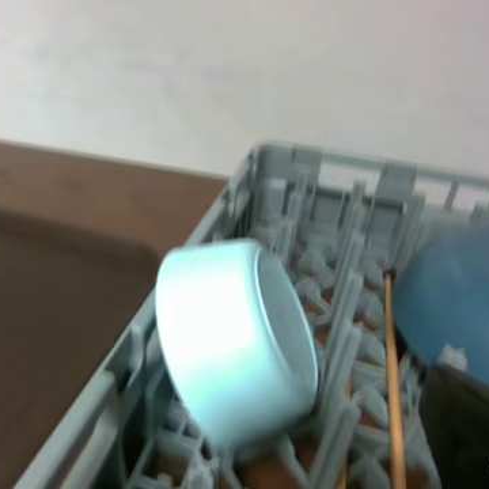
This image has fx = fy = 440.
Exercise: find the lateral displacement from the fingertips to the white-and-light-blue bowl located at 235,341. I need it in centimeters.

right: 1.8 centimeters

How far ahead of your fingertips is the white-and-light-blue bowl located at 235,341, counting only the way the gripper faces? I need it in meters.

0.097 meters

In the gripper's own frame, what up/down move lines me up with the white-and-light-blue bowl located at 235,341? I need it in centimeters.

down: 5.7 centimeters

